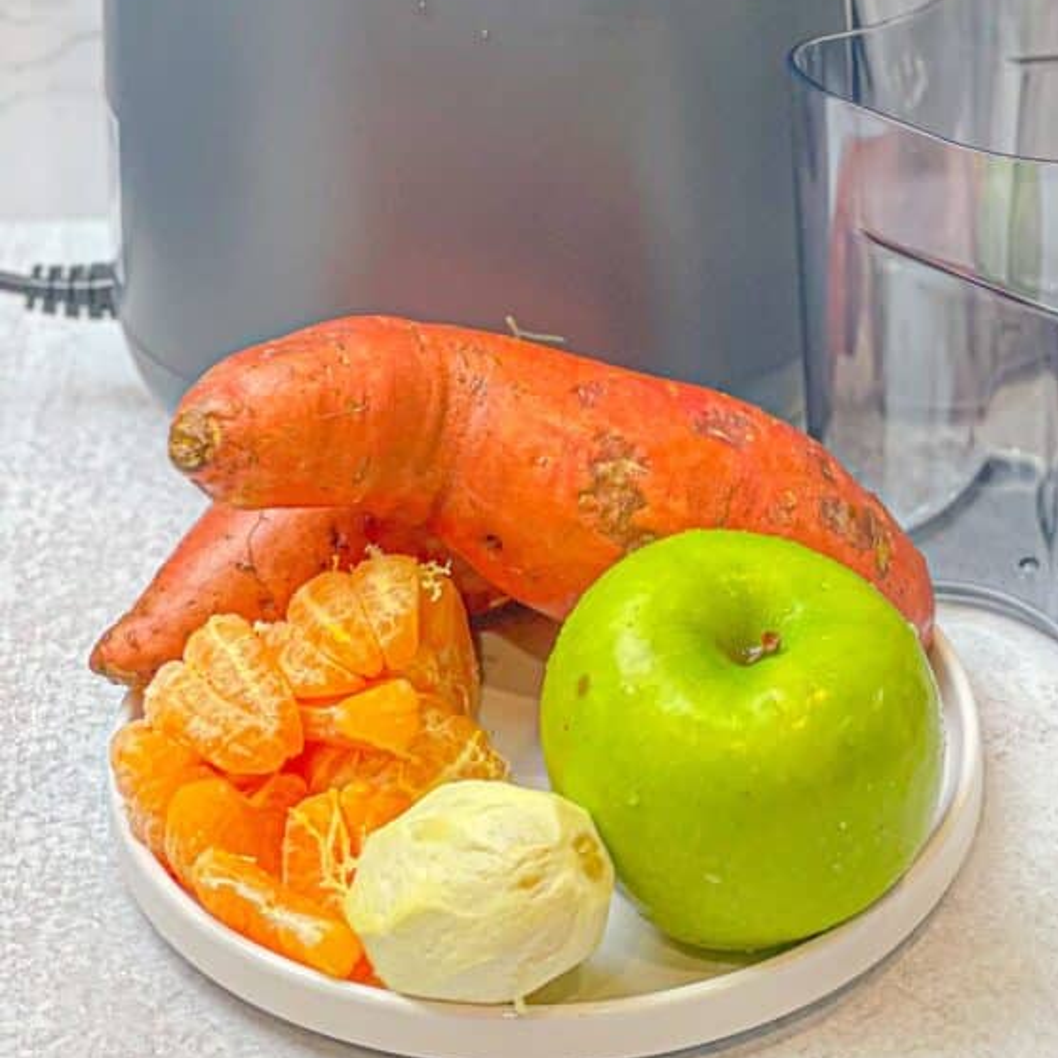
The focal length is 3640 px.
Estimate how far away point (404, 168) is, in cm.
86.2
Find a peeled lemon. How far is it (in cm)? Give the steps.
Position in the image: (482, 895)
Endpoints: (351, 925), (611, 862)
Span in the image = √((611 − 351)² + (925 − 862)²) = 268 px
Real span ≈ 5.3 cm
Depth = focal length × real span / span in the image = 3640 × 5.3 / 268 = 72.0 cm
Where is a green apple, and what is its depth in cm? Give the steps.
Position in the image: (744, 737)
Endpoints: (636, 552), (849, 916)
Span in the image = √((849 − 636)² + (916 − 552)²) = 422 px
Real span ≈ 8.5 cm
Depth = focal length × real span / span in the image = 3640 × 8.5 / 422 = 73.3 cm
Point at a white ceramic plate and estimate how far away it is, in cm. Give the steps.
Position in the image: (632, 950)
Endpoints: (206, 975), (954, 874)
Span in the image = √((954 − 206)² + (975 − 874)²) = 755 px
Real span ≈ 15.3 cm
Depth = focal length × real span / span in the image = 3640 × 15.3 / 755 = 73.8 cm
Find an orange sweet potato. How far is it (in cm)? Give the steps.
Position in the image: (520, 453)
Endpoints: (187, 400), (918, 552)
Span in the image = √((918 − 187)² + (552 − 400)²) = 747 px
Real span ≈ 16.7 cm
Depth = focal length × real span / span in the image = 3640 × 16.7 / 747 = 81.4 cm
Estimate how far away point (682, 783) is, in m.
0.726
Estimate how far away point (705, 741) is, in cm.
72.6
